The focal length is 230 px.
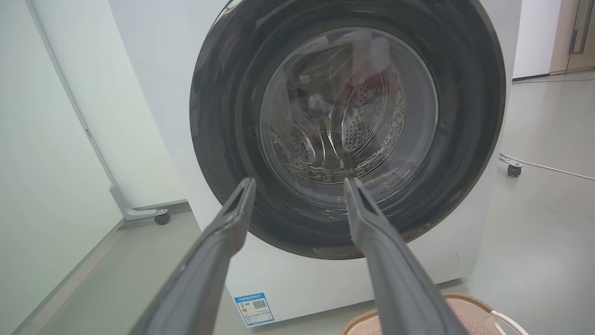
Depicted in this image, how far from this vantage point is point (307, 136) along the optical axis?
0.420 m

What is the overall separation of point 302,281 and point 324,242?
0.150 meters

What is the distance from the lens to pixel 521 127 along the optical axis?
4.726 feet

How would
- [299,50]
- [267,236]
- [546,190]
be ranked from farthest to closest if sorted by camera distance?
[546,190]
[267,236]
[299,50]

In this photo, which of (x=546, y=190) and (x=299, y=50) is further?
(x=546, y=190)

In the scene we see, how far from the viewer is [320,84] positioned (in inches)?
14.64

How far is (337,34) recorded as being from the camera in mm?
309

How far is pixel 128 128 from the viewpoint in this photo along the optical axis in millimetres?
1044

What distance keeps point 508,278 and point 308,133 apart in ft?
2.271

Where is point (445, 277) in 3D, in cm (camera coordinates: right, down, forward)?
(38.5, 26.5, 58.6)

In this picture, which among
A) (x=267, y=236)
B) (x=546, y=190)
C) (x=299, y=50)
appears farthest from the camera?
(x=546, y=190)

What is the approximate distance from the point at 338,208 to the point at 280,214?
0.112 metres

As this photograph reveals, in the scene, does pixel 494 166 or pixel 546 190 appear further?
pixel 546 190

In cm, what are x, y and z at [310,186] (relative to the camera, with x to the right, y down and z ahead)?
(2.3, 2.0, 44.3)

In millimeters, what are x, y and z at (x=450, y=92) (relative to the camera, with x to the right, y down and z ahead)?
(245, -135, 361)

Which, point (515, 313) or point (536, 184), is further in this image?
point (536, 184)

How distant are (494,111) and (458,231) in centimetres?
28.2

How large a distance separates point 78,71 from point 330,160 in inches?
48.14

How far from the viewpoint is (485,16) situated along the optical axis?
0.293 meters

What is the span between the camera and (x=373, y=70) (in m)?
0.362

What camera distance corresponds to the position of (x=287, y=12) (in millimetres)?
279

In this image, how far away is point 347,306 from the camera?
61.3 centimetres

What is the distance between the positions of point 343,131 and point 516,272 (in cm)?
66.5
